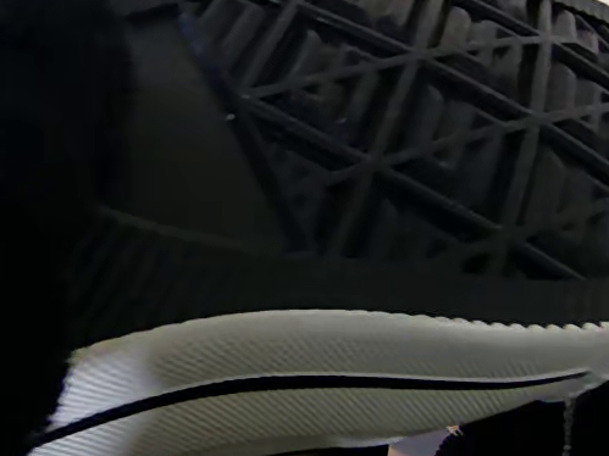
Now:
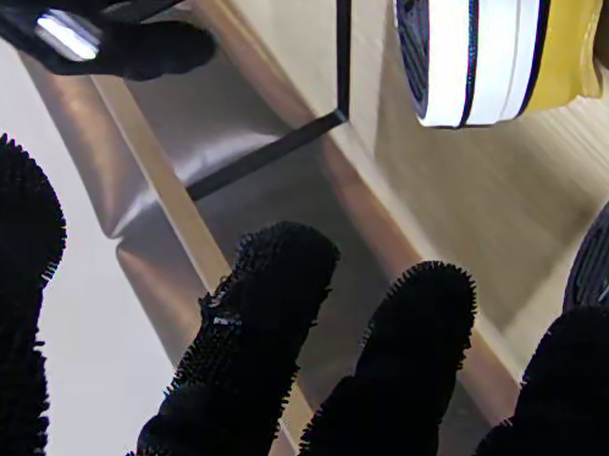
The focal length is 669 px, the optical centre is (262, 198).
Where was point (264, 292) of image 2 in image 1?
moved
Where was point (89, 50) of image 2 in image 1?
moved
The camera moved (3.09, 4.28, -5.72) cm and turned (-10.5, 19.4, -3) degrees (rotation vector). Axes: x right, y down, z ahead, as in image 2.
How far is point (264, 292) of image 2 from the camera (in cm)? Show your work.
Same point in image 1: it moved, so can't triangulate
Depth by eye ~ 12.2 cm
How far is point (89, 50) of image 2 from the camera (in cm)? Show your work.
Same point in image 1: it moved, so can't triangulate
Depth by eye ~ 20.9 cm
